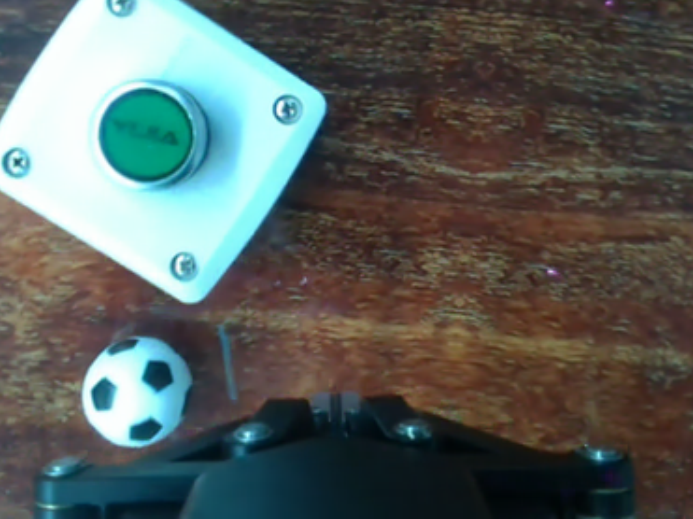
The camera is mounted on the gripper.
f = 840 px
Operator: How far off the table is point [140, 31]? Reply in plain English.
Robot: Relative to the table, the height of point [140, 31] is 0.074 m.
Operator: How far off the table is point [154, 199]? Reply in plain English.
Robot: Point [154, 199] is 0.074 m above the table.
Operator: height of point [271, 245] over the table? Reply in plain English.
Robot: Measured up from the table, point [271, 245] is at 0.000 m.
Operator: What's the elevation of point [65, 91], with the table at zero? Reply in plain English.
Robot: Relative to the table, the height of point [65, 91] is 0.074 m.
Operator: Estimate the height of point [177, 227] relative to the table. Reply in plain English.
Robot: Relative to the table, the height of point [177, 227] is 0.074 m.
